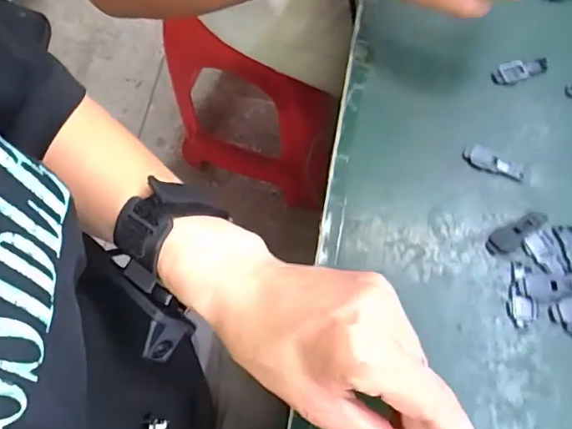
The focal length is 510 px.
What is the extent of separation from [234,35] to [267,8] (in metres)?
0.089

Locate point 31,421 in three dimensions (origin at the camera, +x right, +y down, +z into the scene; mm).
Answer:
(-95, 77, 189)

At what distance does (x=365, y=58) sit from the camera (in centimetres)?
37.4

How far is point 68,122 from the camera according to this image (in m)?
0.300

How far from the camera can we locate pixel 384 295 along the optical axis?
0.749ft

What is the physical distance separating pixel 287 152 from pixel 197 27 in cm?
26.4

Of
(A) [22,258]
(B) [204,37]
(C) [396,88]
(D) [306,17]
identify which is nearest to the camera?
(A) [22,258]

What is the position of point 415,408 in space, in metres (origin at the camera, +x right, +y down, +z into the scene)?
(0.052, 0.079, 0.206)

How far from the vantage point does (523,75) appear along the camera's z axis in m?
0.365

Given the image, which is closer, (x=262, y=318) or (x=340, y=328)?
(x=340, y=328)

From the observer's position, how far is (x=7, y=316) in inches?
7.21

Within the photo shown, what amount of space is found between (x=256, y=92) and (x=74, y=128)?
3.057 feet

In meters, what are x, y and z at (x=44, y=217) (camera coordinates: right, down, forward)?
(-0.107, 0.001, 0.225)

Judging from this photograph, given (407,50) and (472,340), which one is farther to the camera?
(407,50)

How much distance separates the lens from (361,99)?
366 mm

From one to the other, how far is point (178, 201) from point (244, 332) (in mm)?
79

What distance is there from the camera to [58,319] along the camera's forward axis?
8.26 inches

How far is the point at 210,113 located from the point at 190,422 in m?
0.967

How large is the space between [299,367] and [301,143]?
2.304 feet

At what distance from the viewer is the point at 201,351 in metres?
0.434

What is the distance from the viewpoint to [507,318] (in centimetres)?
30.5

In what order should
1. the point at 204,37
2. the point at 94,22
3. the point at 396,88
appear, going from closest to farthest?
the point at 396,88 < the point at 204,37 < the point at 94,22

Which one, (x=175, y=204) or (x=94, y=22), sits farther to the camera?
(x=94, y=22)
